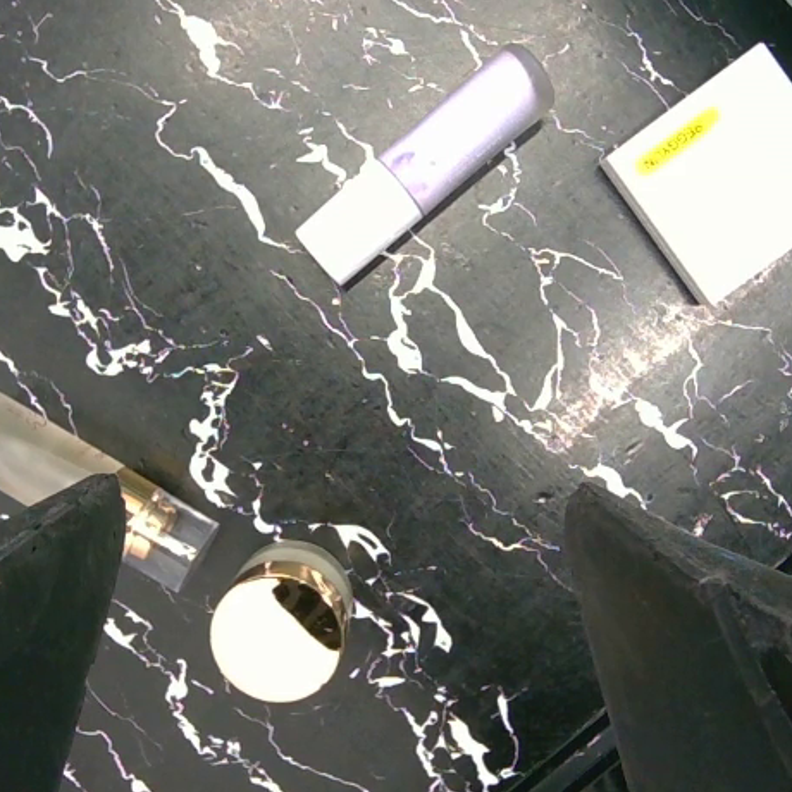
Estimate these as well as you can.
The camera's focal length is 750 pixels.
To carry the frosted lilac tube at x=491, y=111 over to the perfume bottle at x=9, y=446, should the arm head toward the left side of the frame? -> Yes.
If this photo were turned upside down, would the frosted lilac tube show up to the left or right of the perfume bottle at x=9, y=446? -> Left.
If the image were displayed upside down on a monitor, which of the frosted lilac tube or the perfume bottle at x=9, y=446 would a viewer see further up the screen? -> The perfume bottle.
